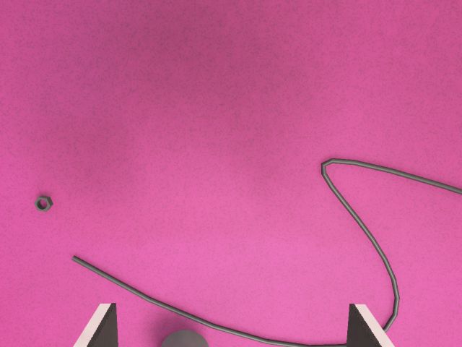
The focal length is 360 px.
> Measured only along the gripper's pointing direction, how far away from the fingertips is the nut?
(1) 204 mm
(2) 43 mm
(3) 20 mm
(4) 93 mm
4
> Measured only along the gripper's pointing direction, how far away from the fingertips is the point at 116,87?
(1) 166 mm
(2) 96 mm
2
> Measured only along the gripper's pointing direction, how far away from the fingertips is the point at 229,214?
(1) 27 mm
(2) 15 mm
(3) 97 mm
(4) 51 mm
3
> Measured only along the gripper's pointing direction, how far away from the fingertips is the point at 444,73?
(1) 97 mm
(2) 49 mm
1
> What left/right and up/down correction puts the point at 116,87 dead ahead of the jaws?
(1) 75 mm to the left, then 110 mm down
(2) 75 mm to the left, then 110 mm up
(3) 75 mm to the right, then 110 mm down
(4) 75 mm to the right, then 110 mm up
2
